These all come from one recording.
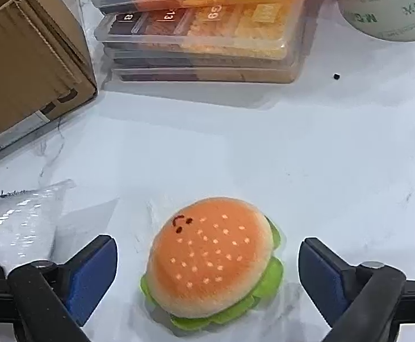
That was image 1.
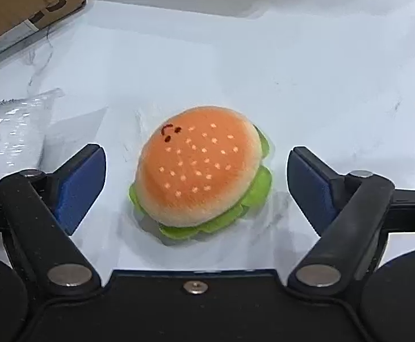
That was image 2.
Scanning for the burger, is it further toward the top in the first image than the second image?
No
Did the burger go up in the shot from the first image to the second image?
Yes
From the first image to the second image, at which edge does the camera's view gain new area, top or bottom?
Bottom
